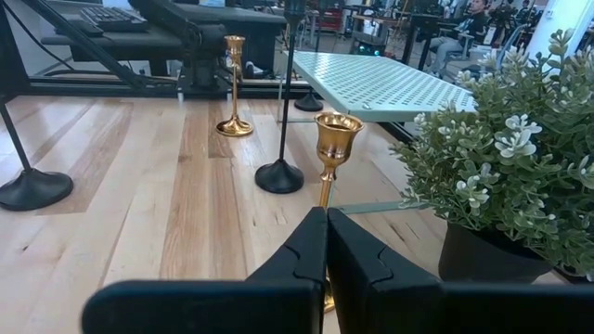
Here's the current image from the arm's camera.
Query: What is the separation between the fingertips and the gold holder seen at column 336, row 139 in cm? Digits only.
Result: 10
